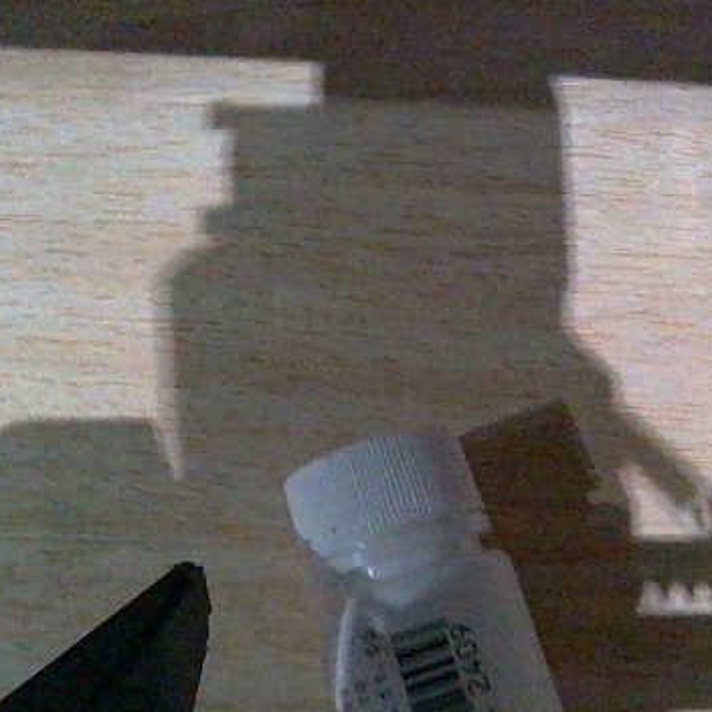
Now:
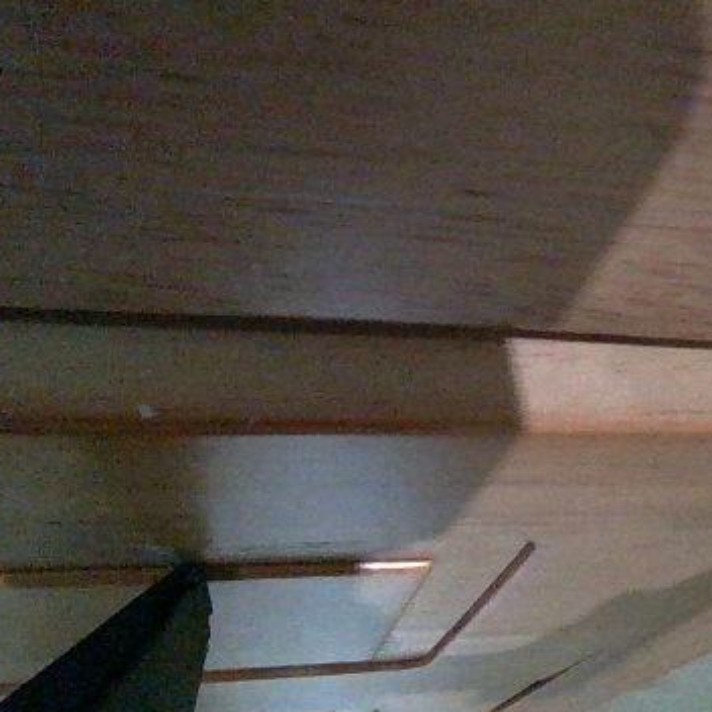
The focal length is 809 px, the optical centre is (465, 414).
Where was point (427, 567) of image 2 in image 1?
out of view
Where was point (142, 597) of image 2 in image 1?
on the gripper
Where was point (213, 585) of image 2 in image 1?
on the gripper
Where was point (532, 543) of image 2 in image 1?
out of view
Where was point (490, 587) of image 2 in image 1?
out of view
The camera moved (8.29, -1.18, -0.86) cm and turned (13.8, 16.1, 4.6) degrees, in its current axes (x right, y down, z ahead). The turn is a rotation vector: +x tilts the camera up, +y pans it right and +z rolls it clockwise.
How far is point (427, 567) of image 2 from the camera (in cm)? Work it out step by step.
Same point in image 1: out of view, so can't triangulate
Estimated depth ≈ 10.7 cm
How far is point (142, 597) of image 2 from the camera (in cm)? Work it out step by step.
Same point in image 1: it moves with the camera, so can't triangulate
Estimated depth ≈ 9.0 cm
